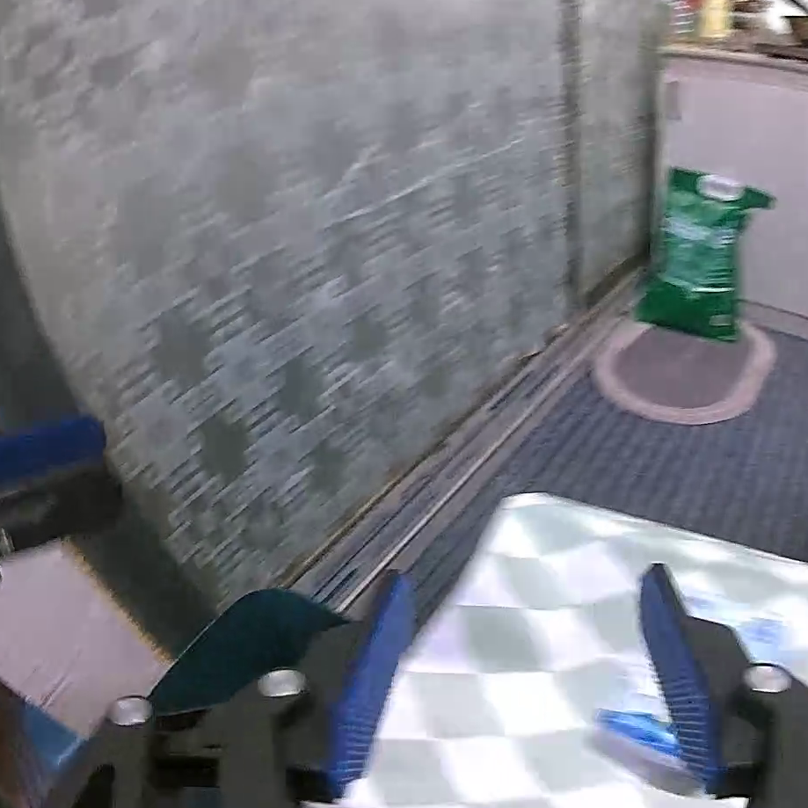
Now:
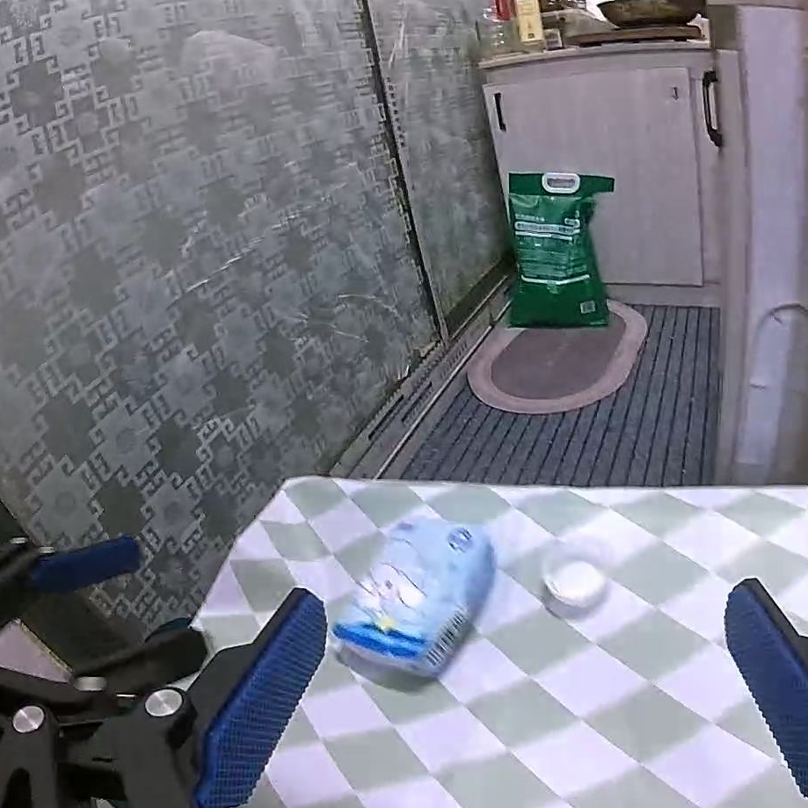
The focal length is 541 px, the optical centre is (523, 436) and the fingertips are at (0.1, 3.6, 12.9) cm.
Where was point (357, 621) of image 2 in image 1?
[631, 709]
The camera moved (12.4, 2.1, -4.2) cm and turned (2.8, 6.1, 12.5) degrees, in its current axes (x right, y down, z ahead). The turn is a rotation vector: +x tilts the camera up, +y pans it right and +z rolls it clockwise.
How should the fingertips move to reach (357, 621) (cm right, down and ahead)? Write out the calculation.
Match in image 1: (631, 709)
Lens distortion: too large to triangulate
Estimated depth ≈ 23.1 cm
Right of the camera ≈ -7.7 cm
Down from the camera ≈ 8.5 cm
From the fingertips = (right, down, depth) - fingertips = (-7.7, 8.5, 23.1) - (0.1, 3.6, 12.9) = (-7.8, 4.9, 10.2) cm
Between the fingers? no
